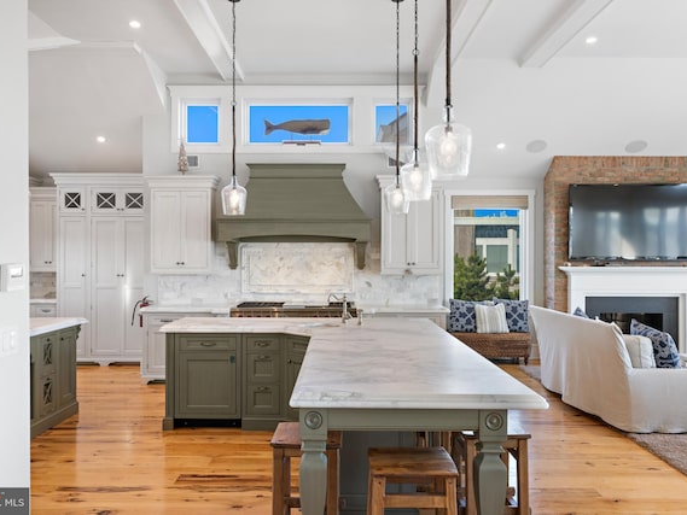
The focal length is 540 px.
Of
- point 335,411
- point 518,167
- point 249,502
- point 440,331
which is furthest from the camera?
point 518,167

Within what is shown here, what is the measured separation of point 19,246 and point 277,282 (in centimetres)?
435

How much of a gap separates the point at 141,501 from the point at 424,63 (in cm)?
501

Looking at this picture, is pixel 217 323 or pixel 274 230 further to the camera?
pixel 274 230

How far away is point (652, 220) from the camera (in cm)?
700

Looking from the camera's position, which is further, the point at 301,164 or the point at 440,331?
the point at 301,164

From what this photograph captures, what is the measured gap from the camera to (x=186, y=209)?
5.98 meters

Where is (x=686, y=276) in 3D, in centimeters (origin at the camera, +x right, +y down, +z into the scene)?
(441, 25, 699)

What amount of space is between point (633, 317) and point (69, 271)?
7.39 metres

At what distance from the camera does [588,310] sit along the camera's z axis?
277 inches

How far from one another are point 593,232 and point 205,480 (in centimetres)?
576

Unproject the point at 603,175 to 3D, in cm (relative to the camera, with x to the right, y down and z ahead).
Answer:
(335, -106, 700)

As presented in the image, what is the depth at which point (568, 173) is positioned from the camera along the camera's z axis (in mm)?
6958

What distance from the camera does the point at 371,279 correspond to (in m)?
6.44

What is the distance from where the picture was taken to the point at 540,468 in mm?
3576

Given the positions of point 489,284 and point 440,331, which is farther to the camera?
point 489,284

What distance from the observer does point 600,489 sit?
10.7 ft

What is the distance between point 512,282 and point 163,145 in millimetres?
4922

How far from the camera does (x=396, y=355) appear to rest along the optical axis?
267 cm

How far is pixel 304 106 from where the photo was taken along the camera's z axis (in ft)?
21.1

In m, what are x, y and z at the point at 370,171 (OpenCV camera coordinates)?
(0.31, -1.02, 6.36)

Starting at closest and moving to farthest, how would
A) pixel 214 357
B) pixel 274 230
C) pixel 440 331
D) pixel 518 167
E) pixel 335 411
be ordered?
pixel 335 411, pixel 440 331, pixel 214 357, pixel 274 230, pixel 518 167

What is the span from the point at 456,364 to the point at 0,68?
7.32 feet
